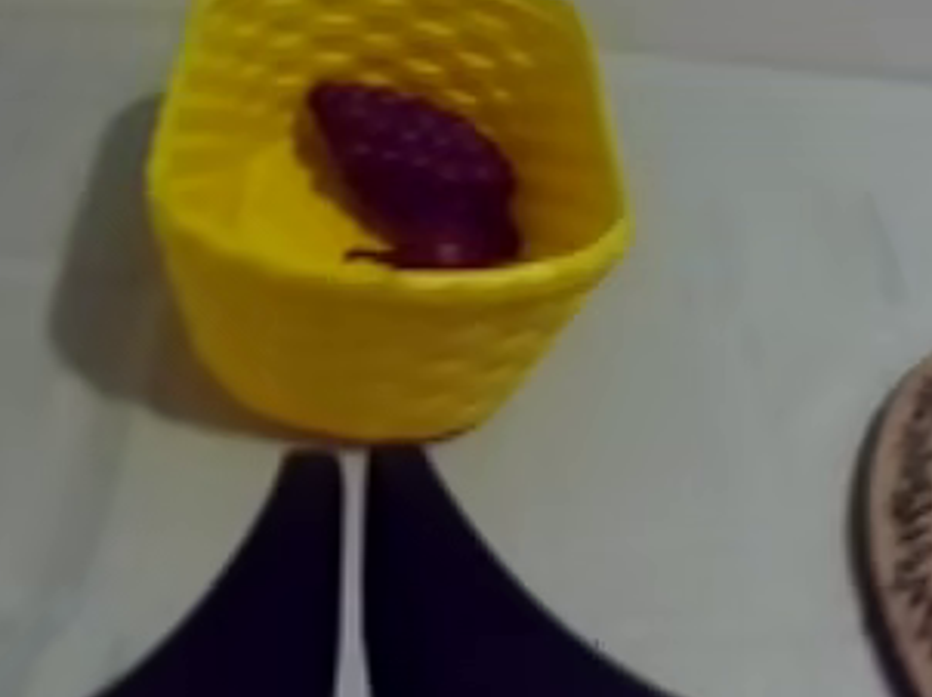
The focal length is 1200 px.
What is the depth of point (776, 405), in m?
0.532
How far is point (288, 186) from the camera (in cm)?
62.4
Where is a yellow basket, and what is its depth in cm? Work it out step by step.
Pixel: (374, 353)
Edge pixels: (149, 195), (621, 195)
Apparent size = 621 − 149 = 472 px
Actual size ≈ 19.3 cm
Depth = focal length × actual size / apparent size = 1200 × 19.3 / 472 = 49.1 cm
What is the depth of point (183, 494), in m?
0.481
